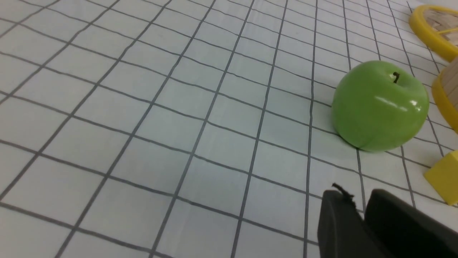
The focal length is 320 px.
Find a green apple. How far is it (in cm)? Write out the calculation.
Location: (380, 101)
Opposite edges: (356, 146), (400, 69)
Apparent size = √((400 − 356)² + (146 − 69)²) = 89 px
Actual size ≈ 7.6 cm
Distance from the camera = focal length × actual size / apparent size = 320 × 7.6 / 89 = 27.3 cm
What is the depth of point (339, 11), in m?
0.511
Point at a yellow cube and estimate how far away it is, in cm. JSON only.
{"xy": [441, 176], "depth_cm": 28.6}
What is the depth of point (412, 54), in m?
0.476
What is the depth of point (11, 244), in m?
0.176
